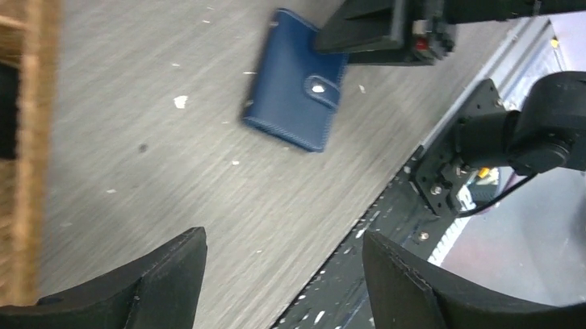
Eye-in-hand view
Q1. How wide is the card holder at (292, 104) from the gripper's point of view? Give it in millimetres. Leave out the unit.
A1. 76

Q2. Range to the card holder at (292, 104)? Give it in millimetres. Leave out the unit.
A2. 294

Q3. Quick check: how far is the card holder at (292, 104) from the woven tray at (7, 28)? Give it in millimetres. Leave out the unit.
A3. 188

